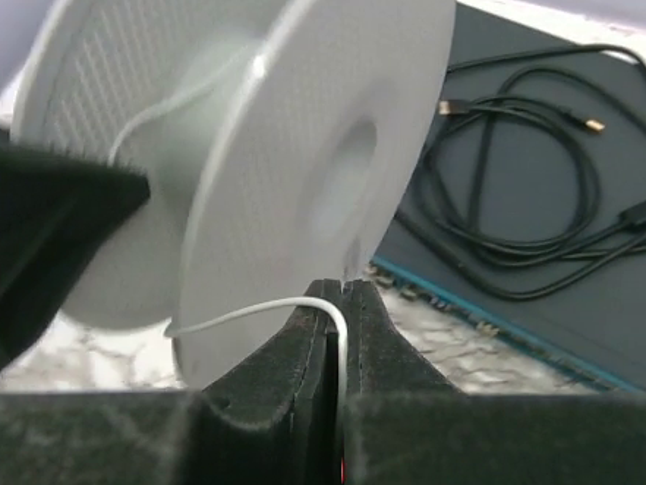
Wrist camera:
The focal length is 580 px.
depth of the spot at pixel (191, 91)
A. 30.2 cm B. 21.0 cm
B
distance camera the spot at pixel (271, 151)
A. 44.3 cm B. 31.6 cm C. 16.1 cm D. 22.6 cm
C
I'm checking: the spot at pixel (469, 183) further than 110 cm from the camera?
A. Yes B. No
B
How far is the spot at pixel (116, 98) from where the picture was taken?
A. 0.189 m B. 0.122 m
A
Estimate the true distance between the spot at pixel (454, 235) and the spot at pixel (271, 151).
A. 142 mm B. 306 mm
B
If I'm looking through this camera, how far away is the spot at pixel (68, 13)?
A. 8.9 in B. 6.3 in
B
